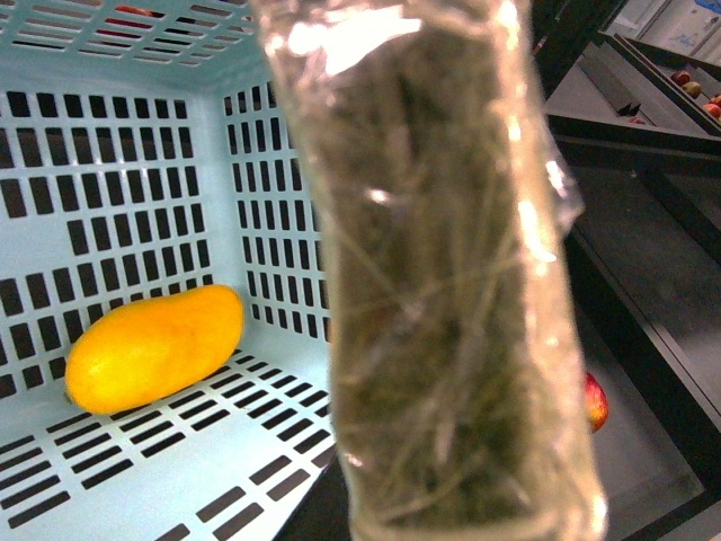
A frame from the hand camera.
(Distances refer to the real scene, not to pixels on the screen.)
Say how far the spot at (x=210, y=365) is from the spot at (x=65, y=315).
Answer:
about 9.3 centimetres
how far away is the spot at (x=210, y=365) from the camera in this shot
Answer:
about 30.5 centimetres
From this vantage point, how far off is the spot at (x=263, y=351)?
Answer:
about 34.0 centimetres
